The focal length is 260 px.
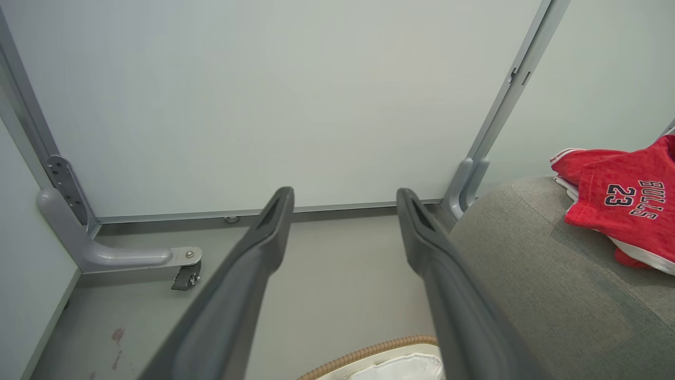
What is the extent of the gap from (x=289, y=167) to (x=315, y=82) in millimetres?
206

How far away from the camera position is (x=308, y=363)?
0.47 m

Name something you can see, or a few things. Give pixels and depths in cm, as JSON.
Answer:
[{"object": "couch", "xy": [527, 275], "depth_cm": 39.9}, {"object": "clothing", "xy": [617, 196], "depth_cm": 33.8}]

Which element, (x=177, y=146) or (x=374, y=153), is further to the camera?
(x=374, y=153)

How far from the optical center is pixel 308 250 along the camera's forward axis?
68.0 centimetres

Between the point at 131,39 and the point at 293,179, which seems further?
the point at 293,179

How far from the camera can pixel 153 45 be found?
39.9 cm

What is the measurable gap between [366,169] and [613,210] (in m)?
0.47

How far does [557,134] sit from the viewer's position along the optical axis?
2.648ft

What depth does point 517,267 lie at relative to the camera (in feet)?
1.36

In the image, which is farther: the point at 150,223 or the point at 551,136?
the point at 551,136

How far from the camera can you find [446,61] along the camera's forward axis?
0.56 metres

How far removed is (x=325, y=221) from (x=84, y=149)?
0.57 metres

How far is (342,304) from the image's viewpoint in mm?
573

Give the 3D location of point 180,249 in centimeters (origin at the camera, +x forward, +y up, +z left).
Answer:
(53.1, -14.3, 32.9)

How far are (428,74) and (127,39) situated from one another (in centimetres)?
56.2

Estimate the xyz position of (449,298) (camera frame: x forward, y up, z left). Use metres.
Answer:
(0.064, -0.030, -0.028)

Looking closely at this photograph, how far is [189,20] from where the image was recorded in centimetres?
39.5
